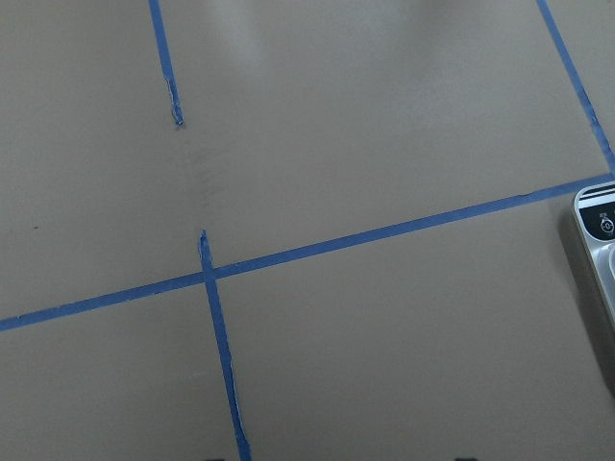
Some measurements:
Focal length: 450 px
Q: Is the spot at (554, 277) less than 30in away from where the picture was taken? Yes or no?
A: yes
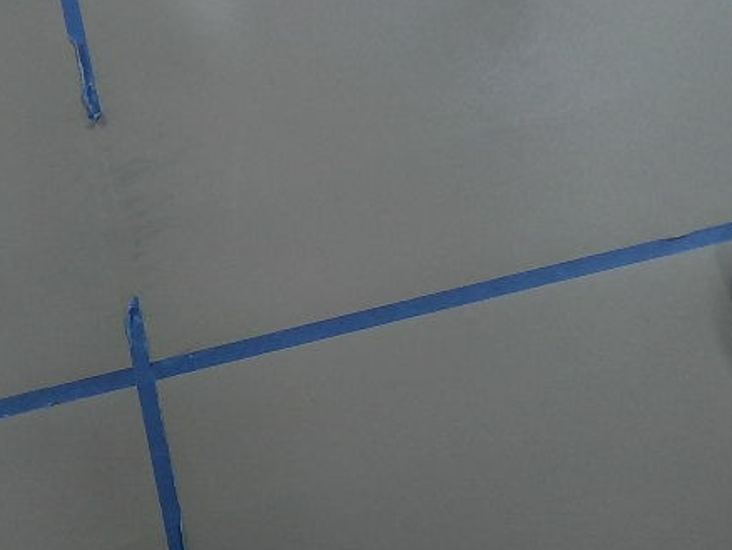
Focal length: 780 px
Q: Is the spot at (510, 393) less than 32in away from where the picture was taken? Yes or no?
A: yes
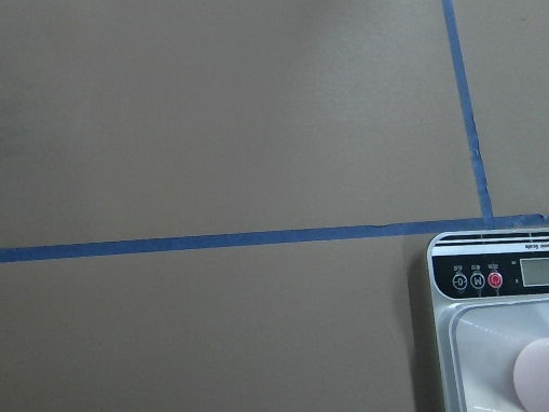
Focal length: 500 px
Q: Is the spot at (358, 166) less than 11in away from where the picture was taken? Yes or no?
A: no
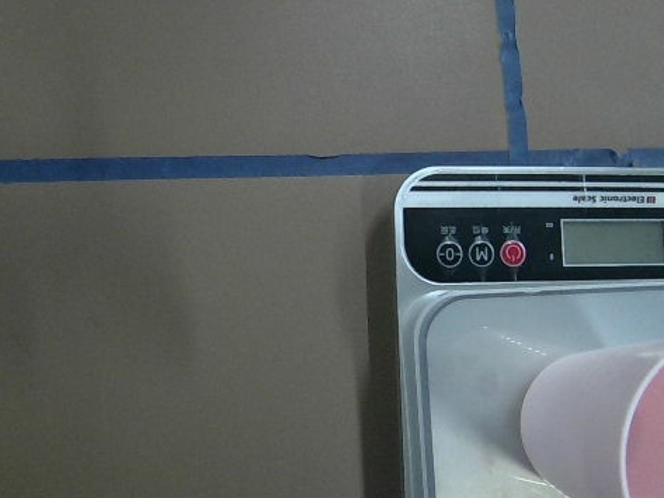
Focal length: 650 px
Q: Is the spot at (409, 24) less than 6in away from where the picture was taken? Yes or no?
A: no
